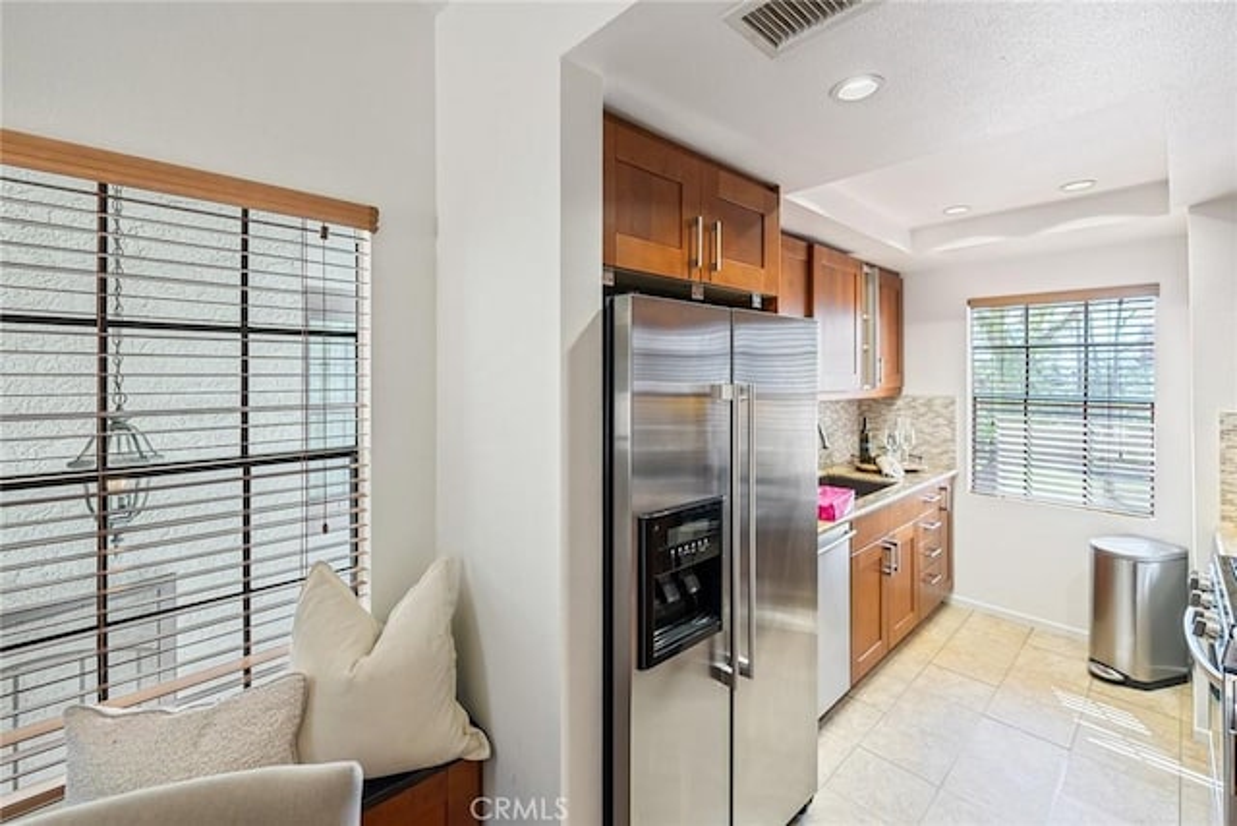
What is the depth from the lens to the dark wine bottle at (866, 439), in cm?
426.2
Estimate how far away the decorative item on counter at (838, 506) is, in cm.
258.2
